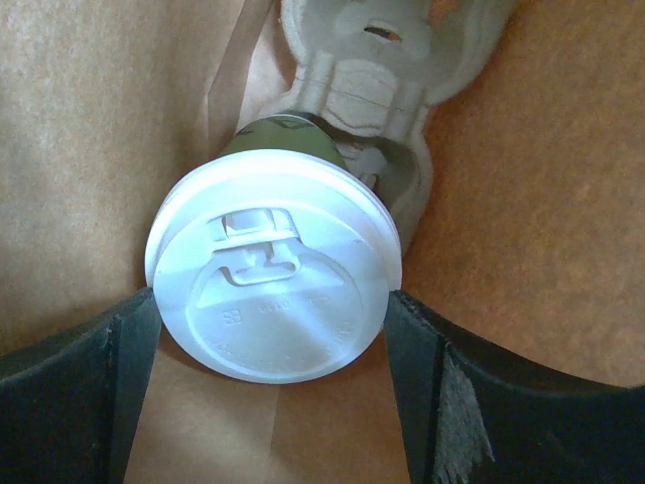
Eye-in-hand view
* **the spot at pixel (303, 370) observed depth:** 15 cm
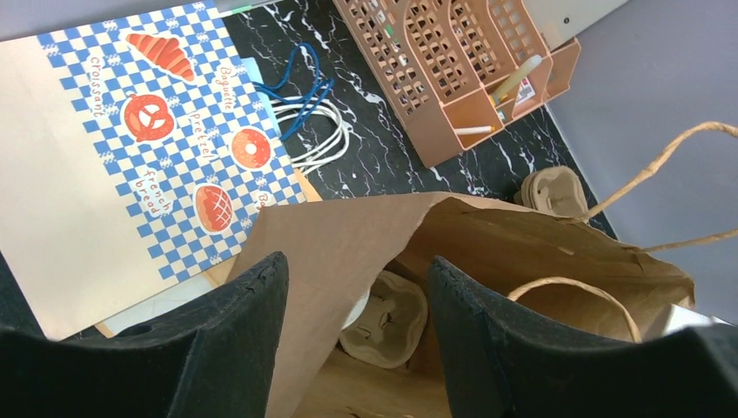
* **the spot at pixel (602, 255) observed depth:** 27 cm
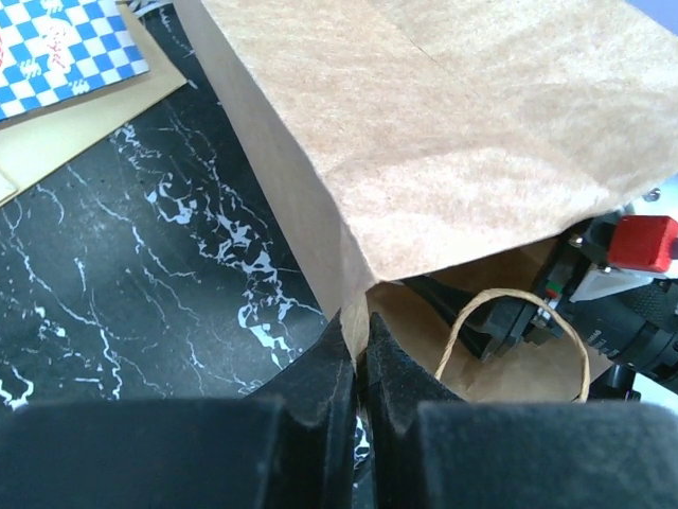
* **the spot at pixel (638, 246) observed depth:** 15 cm
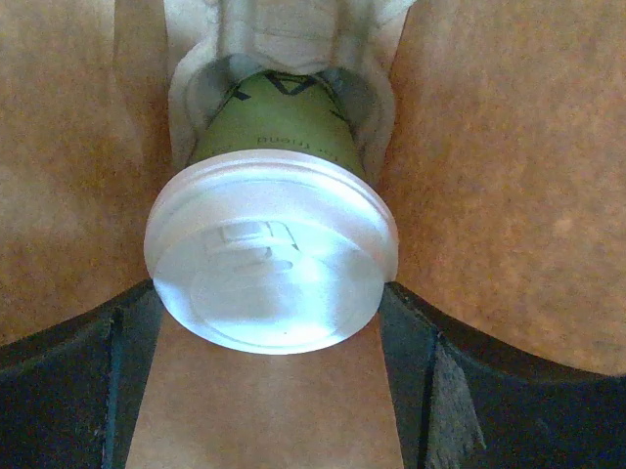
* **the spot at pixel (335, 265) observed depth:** 13 cm
